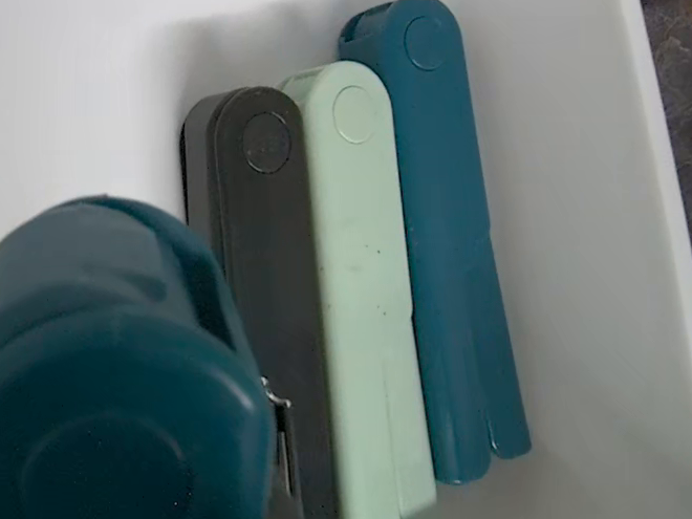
**the spot at pixel (x=463, y=298) or the spot at pixel (x=189, y=512) nearer to camera**
the spot at pixel (x=189, y=512)

**Can you tell me whether the spot at pixel (x=626, y=414) or the spot at pixel (x=296, y=363) is closer to the camera?**
the spot at pixel (x=296, y=363)

**How big is the depth gap between the spot at pixel (x=314, y=234) and the spot at pixel (x=131, y=357)?**
14.9 cm

